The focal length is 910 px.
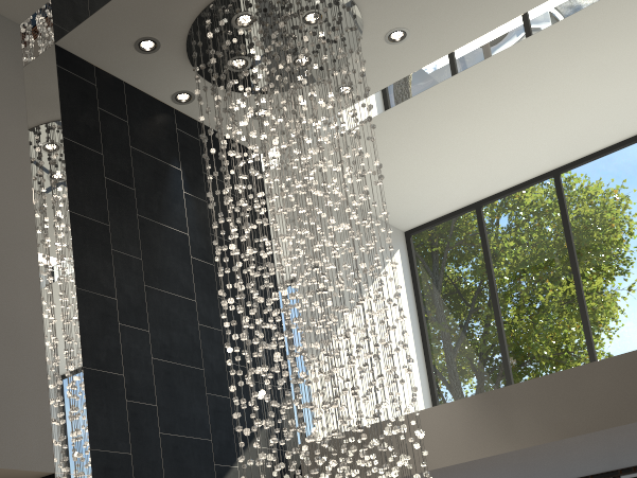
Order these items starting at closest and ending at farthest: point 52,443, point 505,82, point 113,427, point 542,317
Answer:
point 52,443 → point 113,427 → point 505,82 → point 542,317

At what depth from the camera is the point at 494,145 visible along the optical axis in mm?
9238

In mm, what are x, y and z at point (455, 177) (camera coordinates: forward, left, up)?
(9707, -1366, 577)

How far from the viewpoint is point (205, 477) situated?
649 centimetres

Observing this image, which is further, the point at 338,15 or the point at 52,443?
the point at 338,15

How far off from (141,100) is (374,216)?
346cm

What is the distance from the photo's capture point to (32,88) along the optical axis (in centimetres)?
654

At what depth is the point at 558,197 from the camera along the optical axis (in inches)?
384

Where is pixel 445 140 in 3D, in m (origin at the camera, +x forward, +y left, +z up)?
(9.00, -1.17, 0.86)

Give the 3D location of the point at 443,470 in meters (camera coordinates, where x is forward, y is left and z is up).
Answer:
(7.23, -1.02, -1.83)

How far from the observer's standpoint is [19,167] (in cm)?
615

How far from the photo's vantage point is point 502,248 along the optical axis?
9.98 metres

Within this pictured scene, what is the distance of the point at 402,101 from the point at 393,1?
4.23 ft

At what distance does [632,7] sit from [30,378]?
526cm

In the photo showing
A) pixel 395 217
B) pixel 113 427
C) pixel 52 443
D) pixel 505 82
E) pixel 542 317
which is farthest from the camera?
pixel 395 217

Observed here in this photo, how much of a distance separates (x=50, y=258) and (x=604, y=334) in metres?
5.50

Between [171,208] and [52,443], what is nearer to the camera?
[52,443]

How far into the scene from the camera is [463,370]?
983cm

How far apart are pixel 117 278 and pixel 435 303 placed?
15.2 feet

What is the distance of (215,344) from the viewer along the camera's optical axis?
7167mm

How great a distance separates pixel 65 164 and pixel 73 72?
80 centimetres

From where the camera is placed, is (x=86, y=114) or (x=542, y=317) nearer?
(x=86, y=114)

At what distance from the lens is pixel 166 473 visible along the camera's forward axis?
619cm
